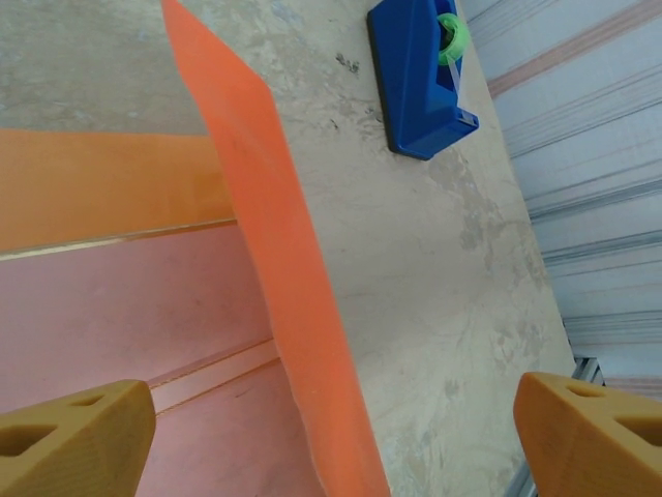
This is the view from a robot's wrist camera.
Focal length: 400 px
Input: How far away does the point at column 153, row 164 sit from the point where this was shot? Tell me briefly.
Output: Depth: 22.2 centimetres.
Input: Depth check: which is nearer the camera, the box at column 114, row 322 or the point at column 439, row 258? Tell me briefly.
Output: Going with the box at column 114, row 322.
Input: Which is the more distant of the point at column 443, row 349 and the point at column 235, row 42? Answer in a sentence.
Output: The point at column 443, row 349 is further.
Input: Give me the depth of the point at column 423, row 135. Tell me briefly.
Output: Looks like 35.9 centimetres.
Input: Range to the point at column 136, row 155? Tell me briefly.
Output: Around 21.6 centimetres.
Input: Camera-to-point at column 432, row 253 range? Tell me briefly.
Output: 39.2 centimetres or so.
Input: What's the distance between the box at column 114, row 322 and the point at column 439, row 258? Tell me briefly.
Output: Looks like 32.3 centimetres.
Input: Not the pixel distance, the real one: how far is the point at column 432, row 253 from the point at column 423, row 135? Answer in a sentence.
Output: They're about 11.2 centimetres apart.
